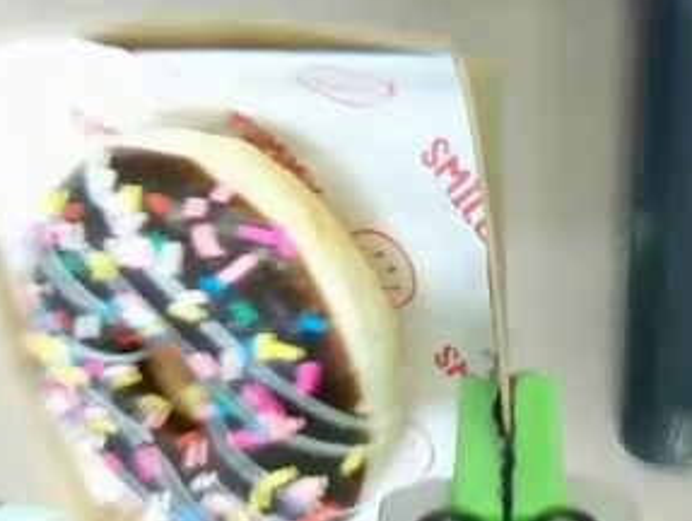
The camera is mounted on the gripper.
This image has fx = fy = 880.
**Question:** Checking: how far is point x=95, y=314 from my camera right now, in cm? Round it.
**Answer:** approximately 16 cm

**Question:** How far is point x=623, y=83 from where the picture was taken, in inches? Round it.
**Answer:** approximately 14 in

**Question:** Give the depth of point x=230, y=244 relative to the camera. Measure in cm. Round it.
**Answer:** approximately 14 cm

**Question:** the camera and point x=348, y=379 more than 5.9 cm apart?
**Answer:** yes

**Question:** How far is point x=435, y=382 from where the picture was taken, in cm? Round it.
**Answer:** approximately 15 cm

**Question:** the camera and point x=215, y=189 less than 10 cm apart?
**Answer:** no

